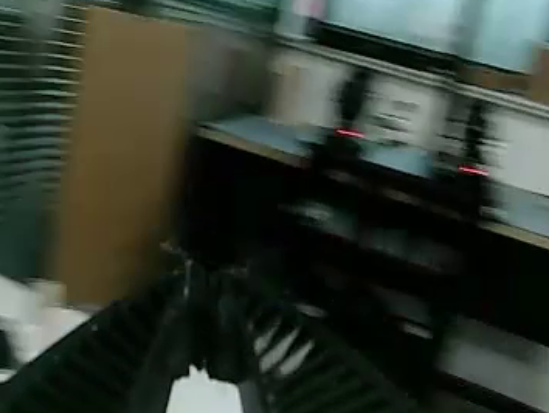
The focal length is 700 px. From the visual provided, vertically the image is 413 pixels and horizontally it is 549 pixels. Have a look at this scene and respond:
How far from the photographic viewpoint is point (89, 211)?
1.50 m

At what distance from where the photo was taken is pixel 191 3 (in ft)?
5.68

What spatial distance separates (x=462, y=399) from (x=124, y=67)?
55.73 inches

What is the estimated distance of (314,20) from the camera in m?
2.29

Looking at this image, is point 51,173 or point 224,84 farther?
point 224,84

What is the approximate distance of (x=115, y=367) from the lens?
9.7 centimetres

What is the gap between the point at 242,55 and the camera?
6.722 ft

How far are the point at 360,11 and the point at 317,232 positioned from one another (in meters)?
0.87

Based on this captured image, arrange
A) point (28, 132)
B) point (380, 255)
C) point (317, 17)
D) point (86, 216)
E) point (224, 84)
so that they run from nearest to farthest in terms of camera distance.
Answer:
point (28, 132), point (86, 216), point (380, 255), point (224, 84), point (317, 17)

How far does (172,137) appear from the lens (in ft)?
5.80

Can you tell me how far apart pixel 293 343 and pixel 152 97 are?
1571 mm

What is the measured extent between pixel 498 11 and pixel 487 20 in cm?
4.0

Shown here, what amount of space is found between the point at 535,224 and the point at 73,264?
3.713 feet

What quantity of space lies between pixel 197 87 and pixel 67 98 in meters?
0.50

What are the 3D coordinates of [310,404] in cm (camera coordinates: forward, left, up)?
(9.0, -0.5, -2.5)

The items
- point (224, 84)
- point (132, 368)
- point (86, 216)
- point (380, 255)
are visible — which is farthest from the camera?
point (224, 84)

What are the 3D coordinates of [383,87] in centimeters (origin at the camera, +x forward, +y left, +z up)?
(209.2, -32.7, 35.6)

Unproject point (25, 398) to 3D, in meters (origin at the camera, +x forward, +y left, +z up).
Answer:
(0.089, 0.031, -0.024)

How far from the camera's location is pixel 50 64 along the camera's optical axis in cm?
132.9

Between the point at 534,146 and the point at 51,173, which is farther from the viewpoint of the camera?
the point at 534,146

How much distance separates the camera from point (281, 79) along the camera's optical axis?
2250 mm

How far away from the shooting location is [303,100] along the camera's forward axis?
2239 millimetres

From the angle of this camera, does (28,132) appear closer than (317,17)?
Yes
